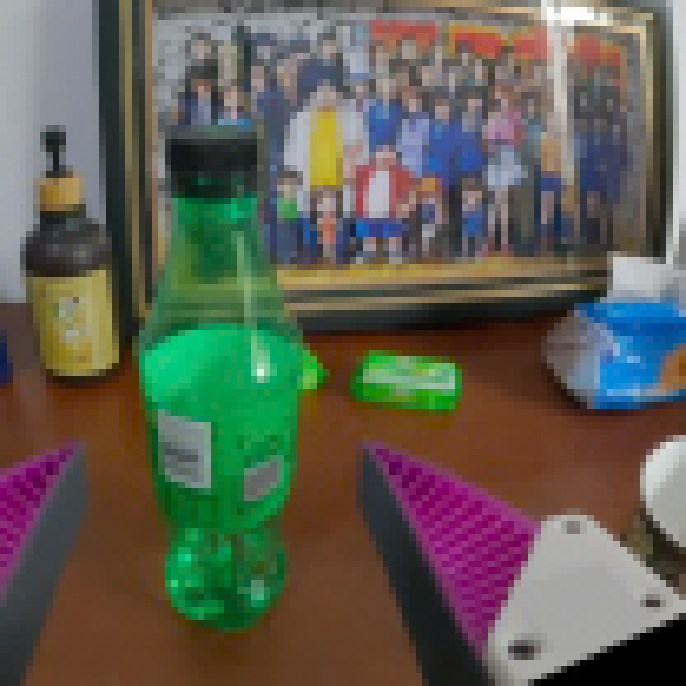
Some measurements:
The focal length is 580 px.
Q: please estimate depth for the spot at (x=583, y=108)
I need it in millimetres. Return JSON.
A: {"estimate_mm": 540}
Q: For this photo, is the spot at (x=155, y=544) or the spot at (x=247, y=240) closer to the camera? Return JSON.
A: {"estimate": "spot at (x=247, y=240)"}
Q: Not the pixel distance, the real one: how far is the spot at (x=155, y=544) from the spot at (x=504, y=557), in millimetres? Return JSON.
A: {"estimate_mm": 271}
